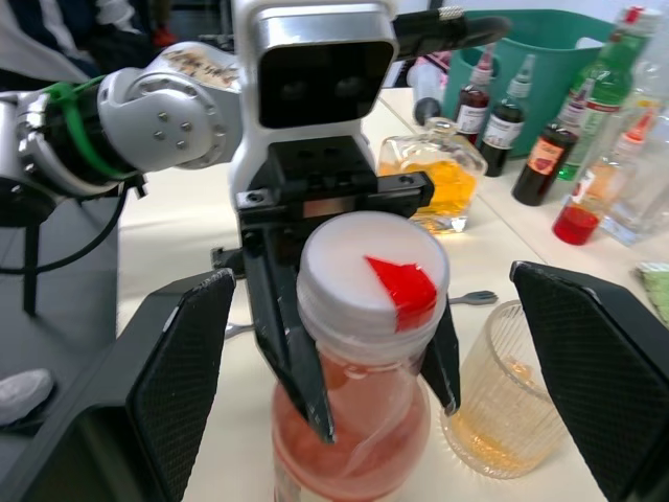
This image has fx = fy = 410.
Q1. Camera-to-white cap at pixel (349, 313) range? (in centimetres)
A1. 8.8 cm

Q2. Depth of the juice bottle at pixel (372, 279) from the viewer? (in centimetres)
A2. 9.4 cm

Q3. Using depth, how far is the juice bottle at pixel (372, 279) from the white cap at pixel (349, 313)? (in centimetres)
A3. 1.0 cm

